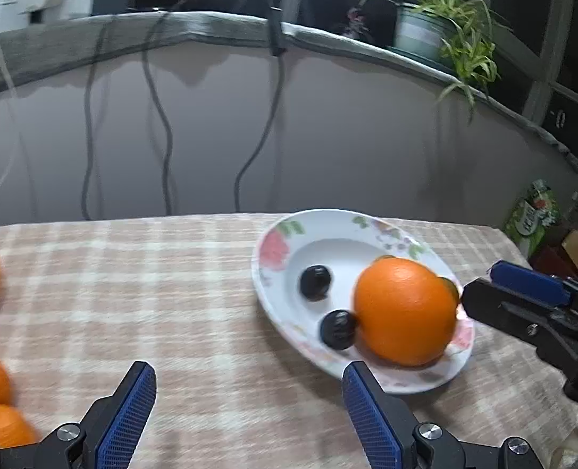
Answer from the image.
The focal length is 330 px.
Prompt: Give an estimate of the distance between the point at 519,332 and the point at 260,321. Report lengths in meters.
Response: approximately 0.166 m

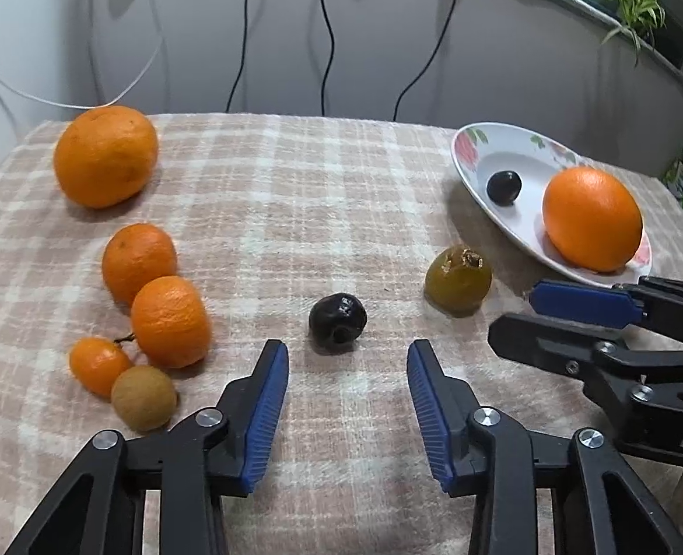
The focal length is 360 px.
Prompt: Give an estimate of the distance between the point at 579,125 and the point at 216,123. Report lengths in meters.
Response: approximately 0.613 m

